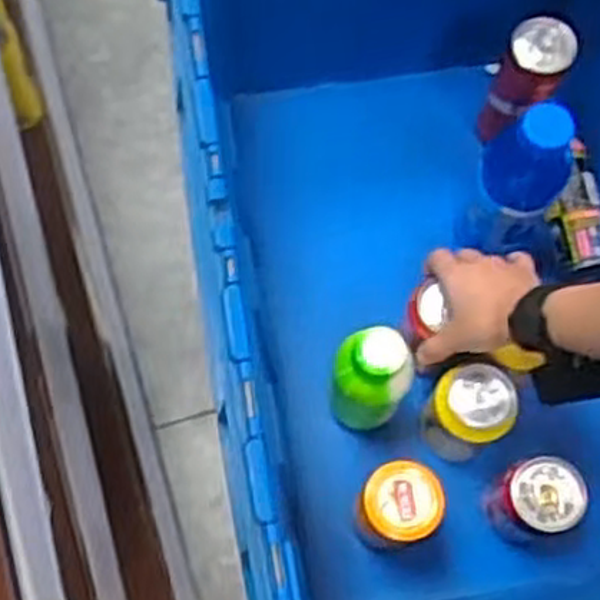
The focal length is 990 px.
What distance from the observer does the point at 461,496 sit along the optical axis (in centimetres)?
88.6

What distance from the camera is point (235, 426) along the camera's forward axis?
1.966ft

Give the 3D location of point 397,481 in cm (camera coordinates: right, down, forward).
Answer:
(7.3, 13.7, 75.2)

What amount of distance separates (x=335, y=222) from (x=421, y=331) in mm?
204

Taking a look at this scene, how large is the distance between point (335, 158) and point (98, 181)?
518 mm

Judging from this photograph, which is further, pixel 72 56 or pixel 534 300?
pixel 72 56

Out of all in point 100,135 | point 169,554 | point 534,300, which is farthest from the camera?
point 100,135

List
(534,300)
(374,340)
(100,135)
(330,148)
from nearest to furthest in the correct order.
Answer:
(534,300)
(374,340)
(330,148)
(100,135)

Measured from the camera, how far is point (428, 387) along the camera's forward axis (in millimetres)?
883

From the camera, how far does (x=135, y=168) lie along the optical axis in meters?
1.424

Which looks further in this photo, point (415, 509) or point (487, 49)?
point (487, 49)

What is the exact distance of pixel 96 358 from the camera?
1276 mm

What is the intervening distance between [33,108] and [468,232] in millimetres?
670

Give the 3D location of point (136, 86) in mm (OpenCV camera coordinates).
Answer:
(-242, -315, 1457)

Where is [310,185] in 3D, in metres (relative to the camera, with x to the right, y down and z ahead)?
(0.009, -0.113, 0.984)

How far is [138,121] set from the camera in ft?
4.767

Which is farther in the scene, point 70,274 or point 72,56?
point 72,56

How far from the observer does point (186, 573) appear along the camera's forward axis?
119.4 cm

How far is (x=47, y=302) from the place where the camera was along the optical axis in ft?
3.926

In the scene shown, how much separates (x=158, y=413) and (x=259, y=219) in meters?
0.429

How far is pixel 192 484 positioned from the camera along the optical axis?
4.203ft

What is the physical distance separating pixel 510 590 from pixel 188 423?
58.5cm

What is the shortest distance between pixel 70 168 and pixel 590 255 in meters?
0.758
